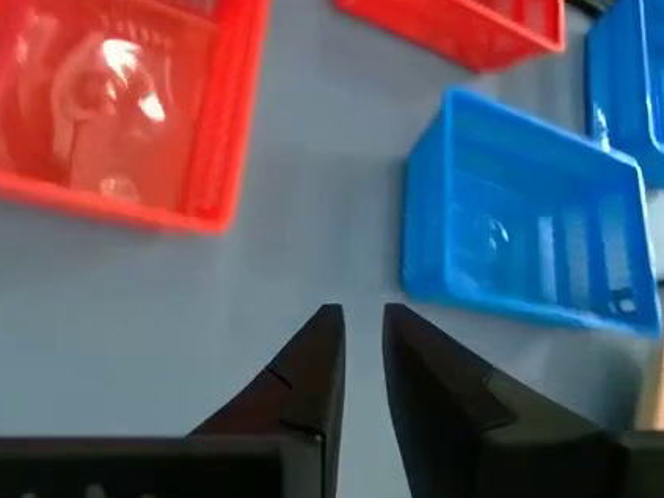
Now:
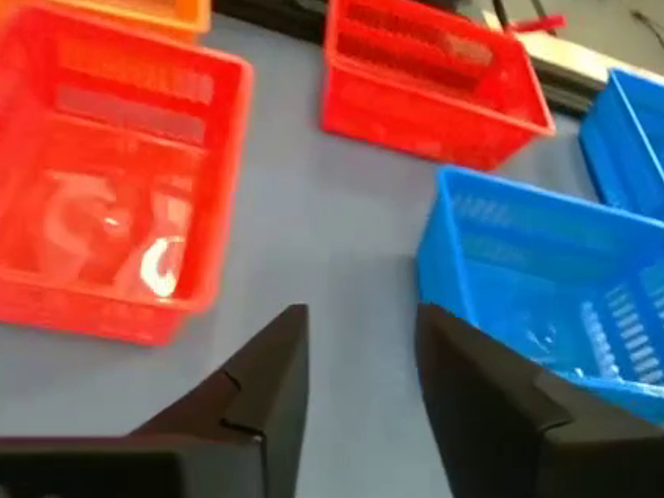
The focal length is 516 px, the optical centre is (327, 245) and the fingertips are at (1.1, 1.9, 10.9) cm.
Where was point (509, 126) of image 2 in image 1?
[523, 39]
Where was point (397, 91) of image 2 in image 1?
out of view
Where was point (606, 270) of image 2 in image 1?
[570, 193]
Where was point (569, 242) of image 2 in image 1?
[545, 165]
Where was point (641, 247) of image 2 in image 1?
[606, 180]
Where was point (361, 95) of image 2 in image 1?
out of view
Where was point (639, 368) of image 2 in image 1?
[573, 284]
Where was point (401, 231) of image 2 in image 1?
[397, 132]
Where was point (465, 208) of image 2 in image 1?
[462, 126]
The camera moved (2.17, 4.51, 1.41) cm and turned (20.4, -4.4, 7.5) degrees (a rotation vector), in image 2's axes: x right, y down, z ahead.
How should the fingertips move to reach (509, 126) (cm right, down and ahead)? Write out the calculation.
Match in image 1: (523, 39)
Lens distortion: small
Without the rotation = (523, 39) rotated by (-20.4, 4.4, -7.5) degrees = (536, 205)
Shift in y = 205 - 126 = 79 px
Pixels from centre = 205 - 245 = -40 px
Depth = (focal length * move down - pixels from centre * move ahead) / shift = (516 * 4.51 - (-40) * 1.41) / 79 = (2327.16 - (-56.4)) / 79 = 2383.56 / 79 = 30.2 cm
Right of the camera = (x - centre x) * depth / focal length = (509 - 327) * 30.2 / 516 = 10.7 cm
Down from the camera = (y - centre y) * depth / focal length = (126 - 245) * 30.2 / 516 = -7.0 cm
From the fingertips = (right, down, depth) - fingertips = (10.7, -7.0, 30.2) - (1.1, 1.9, 10.9) = (9.6, -8.9, 19.3) cm
Between the fingers? no
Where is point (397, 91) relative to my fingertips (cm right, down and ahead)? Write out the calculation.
Match in image 1: out of view, so can't triangulate
Estimated depth ≈ 30.0 cm
Right of the camera = (x - centre x) * depth / focal length = (397 - 327) * 30.0 / 516 = 4.1 cm
Down from the camera = (y - centre y) * depth / focal length = (91 - 245) * 30.0 / 516 = -9.0 cm
From the fingertips = (right, down, depth) - fingertips = (4.1, -9.0, 30.0) - (1.1, 1.9, 10.9) = (3.0, -10.9, 19.1) cm
Between the fingers? no
